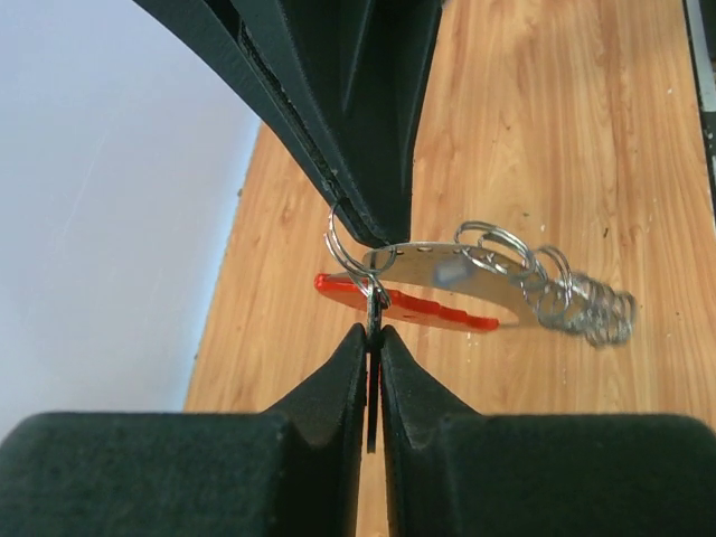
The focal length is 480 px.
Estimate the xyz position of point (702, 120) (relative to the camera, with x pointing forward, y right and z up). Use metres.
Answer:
(0.402, 0.296, 0.128)

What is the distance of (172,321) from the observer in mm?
798

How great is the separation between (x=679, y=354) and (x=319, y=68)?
353mm

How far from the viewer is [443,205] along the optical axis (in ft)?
1.829

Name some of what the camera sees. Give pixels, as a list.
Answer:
- keyring (452, 274)

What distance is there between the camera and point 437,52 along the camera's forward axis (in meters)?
0.677

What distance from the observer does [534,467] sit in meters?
0.031

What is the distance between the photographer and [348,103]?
12.4 cm

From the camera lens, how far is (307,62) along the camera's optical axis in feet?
0.382

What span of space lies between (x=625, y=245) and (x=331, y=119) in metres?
0.368

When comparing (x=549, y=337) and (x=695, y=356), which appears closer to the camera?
(x=695, y=356)

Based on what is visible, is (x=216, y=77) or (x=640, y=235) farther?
(x=216, y=77)

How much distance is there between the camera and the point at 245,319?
2.421ft

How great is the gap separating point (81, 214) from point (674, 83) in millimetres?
759

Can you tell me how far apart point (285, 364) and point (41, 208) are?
407 mm

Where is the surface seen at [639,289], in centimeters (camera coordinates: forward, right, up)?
(38.1, 22.8, -1.7)

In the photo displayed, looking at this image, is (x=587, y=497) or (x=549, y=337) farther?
(x=549, y=337)

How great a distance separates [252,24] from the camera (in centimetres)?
11.8
